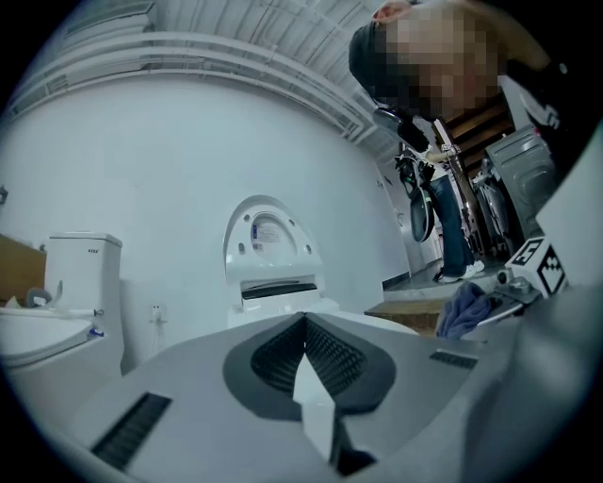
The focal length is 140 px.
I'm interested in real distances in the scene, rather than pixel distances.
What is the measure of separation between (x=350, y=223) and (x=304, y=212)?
0.497 m

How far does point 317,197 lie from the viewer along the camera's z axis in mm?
1090

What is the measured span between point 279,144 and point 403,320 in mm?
1638

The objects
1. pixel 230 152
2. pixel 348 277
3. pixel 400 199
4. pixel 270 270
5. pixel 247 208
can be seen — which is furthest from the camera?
pixel 400 199

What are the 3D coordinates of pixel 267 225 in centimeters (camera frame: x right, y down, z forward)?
(-17.5, -7.6, 69.9)

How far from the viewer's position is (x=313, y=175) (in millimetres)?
1148

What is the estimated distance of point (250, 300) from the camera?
424 millimetres

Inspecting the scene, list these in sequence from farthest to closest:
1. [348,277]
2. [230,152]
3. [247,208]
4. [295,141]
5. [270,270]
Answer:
[295,141] → [348,277] → [230,152] → [247,208] → [270,270]

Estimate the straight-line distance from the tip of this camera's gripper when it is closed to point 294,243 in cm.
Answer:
54.4

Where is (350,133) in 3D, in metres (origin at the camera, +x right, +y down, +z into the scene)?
(0.746, -1.675, 1.840)

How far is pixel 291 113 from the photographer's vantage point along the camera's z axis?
135.3cm

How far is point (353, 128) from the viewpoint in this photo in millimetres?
1769

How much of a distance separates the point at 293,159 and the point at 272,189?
16.23 inches

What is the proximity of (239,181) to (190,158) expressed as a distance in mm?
339

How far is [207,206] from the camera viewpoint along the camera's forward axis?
632mm

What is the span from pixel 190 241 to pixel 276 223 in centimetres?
42.3

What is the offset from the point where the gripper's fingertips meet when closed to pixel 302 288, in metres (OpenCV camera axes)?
(-0.005, 0.131, 0.427)

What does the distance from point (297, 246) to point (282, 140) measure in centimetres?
104.2

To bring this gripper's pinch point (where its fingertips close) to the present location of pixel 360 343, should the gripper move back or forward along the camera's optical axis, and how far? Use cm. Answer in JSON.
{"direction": "back", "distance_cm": 4.9}

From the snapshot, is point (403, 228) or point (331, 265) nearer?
point (331, 265)

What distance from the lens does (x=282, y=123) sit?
119.2cm

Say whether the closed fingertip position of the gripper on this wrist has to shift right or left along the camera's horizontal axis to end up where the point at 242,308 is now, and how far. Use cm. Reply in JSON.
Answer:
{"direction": "left", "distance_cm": 19.6}

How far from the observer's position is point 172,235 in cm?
51.1

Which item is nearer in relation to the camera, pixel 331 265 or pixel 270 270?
pixel 270 270

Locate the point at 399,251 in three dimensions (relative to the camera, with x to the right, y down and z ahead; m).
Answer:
(1.296, 0.139, 1.683)

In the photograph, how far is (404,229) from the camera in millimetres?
2074

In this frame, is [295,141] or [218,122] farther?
[295,141]
